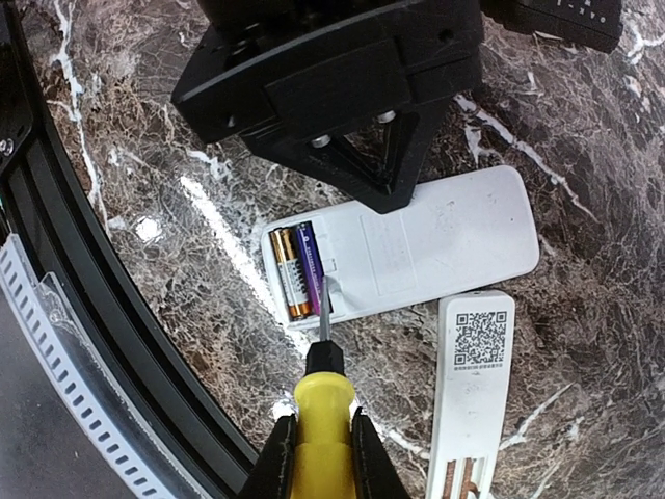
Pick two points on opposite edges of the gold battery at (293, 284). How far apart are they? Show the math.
Actual size ≈ 4.3 cm
Edge pixels: (280, 229), (302, 318)
Size in pixels = √((302 − 280)² + (318 − 229)²) = 92 px
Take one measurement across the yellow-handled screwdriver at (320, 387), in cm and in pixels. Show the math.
Actual size ≈ 1.7 cm
Edge pixels: (296, 387), (352, 387)
Size in pixels = 352 − 296 = 56 px
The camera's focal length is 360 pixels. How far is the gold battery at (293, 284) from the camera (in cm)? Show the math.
Depth = focal length × actual size / size in pixels = 360 × 4.3 / 92 = 16.8 cm
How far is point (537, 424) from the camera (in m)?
0.171
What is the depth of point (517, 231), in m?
0.149
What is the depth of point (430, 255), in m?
0.155
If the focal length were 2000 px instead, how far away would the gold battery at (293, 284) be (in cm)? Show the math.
Depth = focal length × actual size / size in pixels = 2000 × 4.3 / 92 = 93.5 cm
